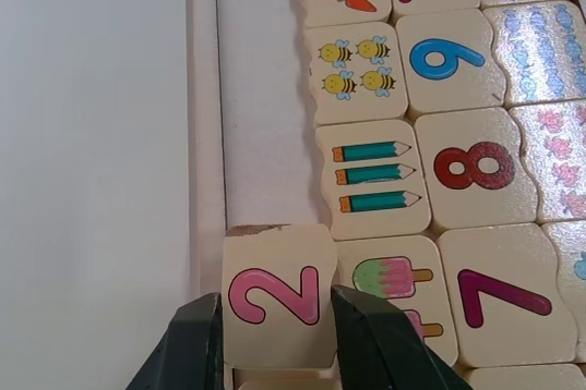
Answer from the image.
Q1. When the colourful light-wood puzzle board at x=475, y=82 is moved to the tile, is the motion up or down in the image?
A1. down

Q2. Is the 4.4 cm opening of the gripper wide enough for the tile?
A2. Yep.

